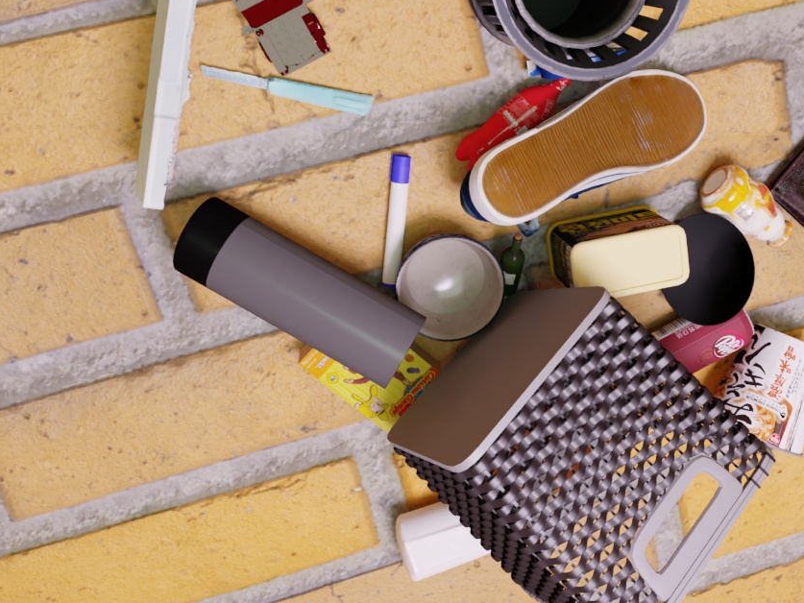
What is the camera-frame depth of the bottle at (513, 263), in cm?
93.6
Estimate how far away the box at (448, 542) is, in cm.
101.4
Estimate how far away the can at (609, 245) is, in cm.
94.5
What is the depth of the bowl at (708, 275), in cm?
98.8
